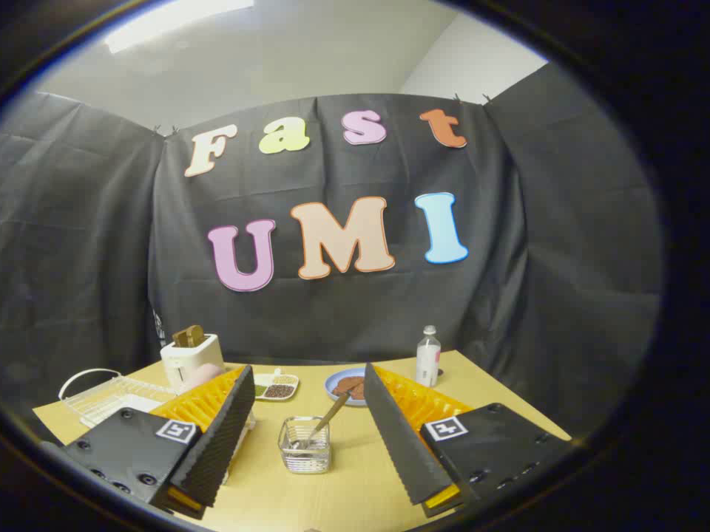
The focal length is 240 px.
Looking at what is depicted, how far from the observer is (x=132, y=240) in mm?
680

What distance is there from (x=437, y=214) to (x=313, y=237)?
48.5cm

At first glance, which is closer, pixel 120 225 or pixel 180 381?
pixel 180 381

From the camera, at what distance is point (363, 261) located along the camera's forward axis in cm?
87.8

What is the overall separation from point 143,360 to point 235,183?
963 millimetres

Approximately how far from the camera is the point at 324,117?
0.926m

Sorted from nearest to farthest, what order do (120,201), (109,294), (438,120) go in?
(109,294) → (120,201) → (438,120)

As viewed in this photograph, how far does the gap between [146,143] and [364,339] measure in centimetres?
145.4

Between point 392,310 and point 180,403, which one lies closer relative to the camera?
point 180,403

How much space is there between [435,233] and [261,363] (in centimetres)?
89.6

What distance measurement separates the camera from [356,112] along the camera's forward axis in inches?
36.39

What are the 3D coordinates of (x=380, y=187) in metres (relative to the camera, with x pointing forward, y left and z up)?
(0.898, -0.108, 0.350)

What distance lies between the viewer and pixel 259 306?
2.831ft

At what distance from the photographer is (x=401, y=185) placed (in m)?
0.898

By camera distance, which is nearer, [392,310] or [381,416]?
[381,416]

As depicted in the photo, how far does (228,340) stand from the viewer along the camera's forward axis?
847 mm

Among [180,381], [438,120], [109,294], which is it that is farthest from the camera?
[438,120]

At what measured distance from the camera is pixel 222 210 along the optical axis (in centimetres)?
86.9

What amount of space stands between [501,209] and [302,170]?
82.7cm

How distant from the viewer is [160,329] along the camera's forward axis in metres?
0.774

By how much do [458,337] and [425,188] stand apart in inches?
26.13

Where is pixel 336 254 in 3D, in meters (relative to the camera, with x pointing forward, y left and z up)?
(0.880, 0.065, 0.048)

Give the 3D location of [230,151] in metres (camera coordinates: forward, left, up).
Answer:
(0.880, 0.537, 0.611)
